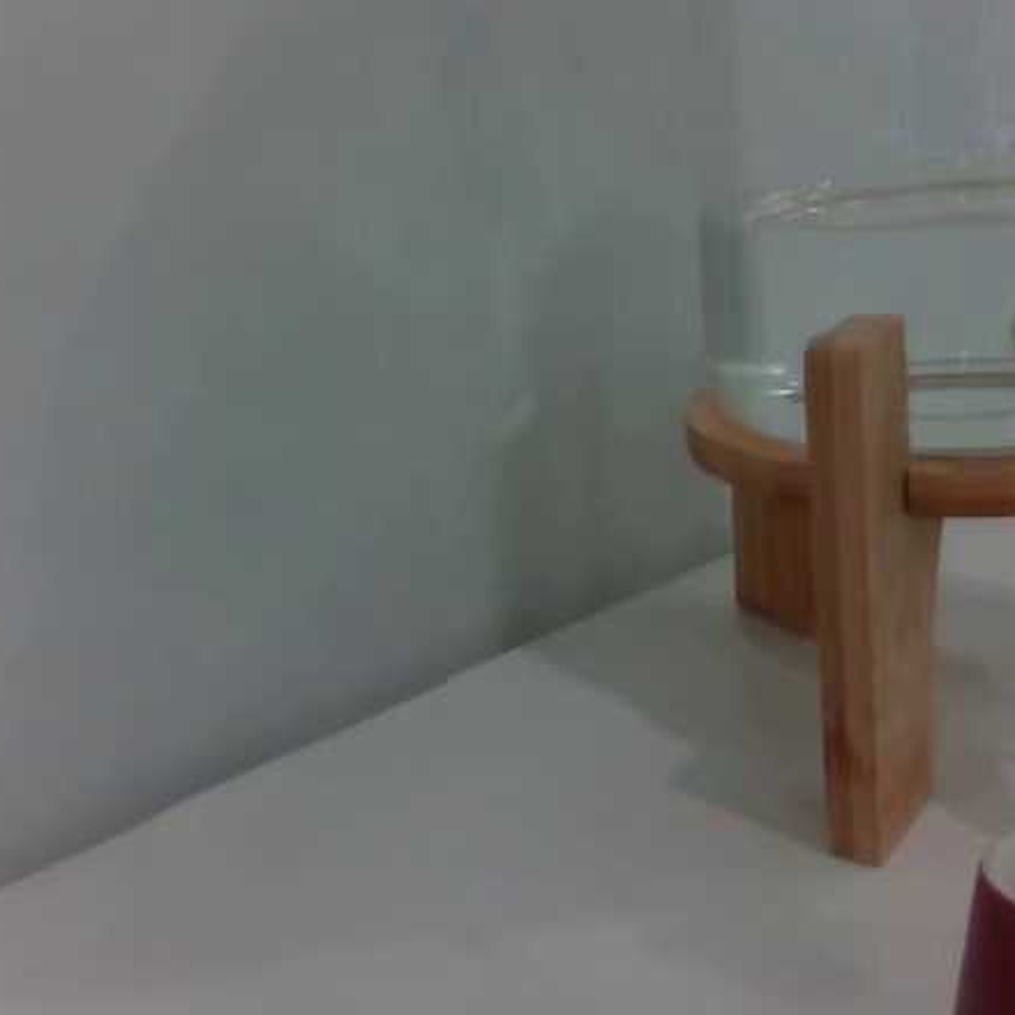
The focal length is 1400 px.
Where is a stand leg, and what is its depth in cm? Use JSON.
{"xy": [875, 554], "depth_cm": 34.8}
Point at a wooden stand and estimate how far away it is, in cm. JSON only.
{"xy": [840, 517], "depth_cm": 34.4}
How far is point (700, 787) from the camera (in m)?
0.418
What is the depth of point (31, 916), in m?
0.394
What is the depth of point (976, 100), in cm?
48.8
